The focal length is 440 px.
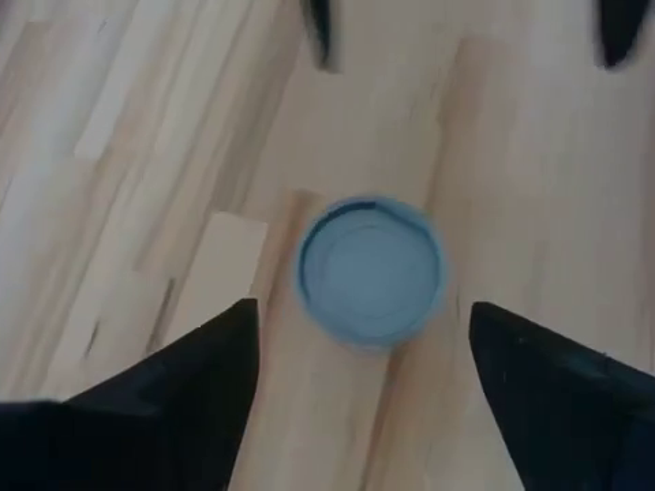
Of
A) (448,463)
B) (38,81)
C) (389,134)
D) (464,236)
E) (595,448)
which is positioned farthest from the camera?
(38,81)

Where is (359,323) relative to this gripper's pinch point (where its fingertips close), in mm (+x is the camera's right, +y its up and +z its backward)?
(2, -13, -76)

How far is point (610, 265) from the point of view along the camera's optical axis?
0.254 m

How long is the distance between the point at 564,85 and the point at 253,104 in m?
0.211

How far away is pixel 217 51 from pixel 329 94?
96 millimetres

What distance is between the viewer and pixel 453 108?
29.4 cm

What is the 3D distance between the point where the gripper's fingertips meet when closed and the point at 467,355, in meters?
0.164

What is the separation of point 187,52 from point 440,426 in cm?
31.3

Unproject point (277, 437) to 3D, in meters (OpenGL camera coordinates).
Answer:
(-0.029, -0.111, -0.254)

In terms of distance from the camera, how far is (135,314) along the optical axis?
0.935ft

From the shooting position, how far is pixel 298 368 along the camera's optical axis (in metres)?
0.262

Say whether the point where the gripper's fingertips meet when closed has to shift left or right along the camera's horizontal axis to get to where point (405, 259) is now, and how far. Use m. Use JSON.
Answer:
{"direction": "right", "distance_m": 0.022}

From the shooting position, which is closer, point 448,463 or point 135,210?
point 448,463

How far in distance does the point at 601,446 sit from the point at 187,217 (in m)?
0.275

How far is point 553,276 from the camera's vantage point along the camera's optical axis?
25.7 centimetres

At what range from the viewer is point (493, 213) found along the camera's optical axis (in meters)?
0.272

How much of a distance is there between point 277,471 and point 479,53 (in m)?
0.297

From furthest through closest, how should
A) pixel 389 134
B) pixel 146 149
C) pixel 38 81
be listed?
pixel 38 81, pixel 146 149, pixel 389 134

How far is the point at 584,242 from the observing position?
10.21 inches

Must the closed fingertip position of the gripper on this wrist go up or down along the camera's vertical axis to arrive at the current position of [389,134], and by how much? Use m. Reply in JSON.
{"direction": "up", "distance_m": 0.095}

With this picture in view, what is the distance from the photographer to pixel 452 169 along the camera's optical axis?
0.283 meters

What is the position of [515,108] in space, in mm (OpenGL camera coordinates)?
(123, 90, -288)

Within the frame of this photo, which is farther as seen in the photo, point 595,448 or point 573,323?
point 573,323

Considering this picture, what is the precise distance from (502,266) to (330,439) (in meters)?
0.143

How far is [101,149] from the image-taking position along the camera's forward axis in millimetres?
323

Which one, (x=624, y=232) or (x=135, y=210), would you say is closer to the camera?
(x=624, y=232)

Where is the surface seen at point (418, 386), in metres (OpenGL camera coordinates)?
(0.052, -0.081, -0.251)
